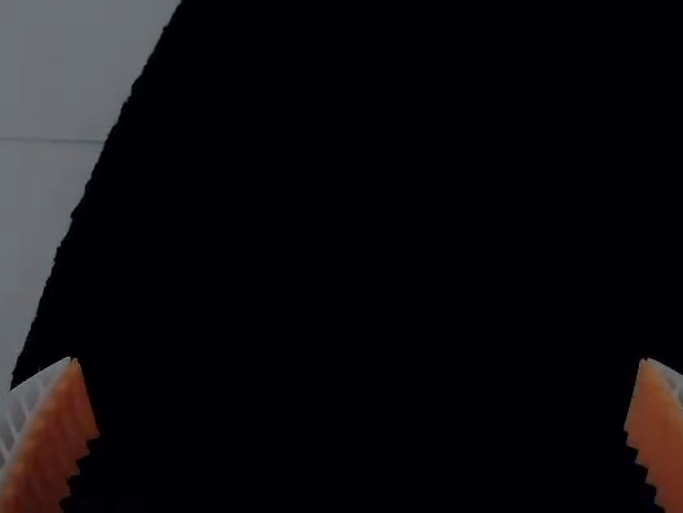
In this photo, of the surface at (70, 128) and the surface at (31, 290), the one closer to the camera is the surface at (31, 290).
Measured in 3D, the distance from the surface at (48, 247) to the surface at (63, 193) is 31mm.
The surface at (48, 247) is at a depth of 304mm.
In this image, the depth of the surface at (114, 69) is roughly 357mm.
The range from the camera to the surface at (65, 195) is 319mm.
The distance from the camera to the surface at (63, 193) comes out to 320mm.
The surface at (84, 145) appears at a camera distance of 334mm.
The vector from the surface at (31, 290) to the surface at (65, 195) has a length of 51mm.
